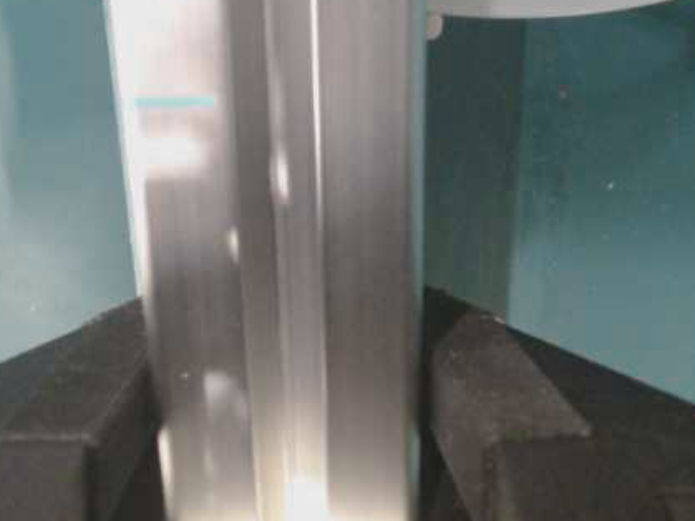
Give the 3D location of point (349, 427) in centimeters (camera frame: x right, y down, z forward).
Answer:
(0.0, 1.8, 11.7)

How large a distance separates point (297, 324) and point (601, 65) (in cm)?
7.6

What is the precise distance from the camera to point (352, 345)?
0.114m

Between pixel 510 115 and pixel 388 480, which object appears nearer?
pixel 388 480

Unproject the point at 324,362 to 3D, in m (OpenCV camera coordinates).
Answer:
(-0.002, 0.011, 0.115)

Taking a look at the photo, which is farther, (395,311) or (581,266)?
(581,266)

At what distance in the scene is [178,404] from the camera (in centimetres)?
11.6

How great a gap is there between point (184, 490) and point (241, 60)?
0.048m

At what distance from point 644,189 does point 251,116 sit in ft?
0.287

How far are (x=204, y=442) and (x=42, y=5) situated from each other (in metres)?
0.073

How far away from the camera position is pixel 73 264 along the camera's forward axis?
17.4 cm

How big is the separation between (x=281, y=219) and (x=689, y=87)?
8.4cm

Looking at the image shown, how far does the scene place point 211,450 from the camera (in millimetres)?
118

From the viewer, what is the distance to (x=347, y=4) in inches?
4.11

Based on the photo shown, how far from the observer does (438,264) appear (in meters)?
0.178

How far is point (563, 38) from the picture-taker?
0.162m

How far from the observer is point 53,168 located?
16.6cm

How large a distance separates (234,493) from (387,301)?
28mm

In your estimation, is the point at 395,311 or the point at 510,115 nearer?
the point at 395,311

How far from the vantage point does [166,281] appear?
4.41 inches

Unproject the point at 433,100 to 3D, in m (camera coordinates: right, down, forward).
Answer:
(0.013, -0.024, 0.165)
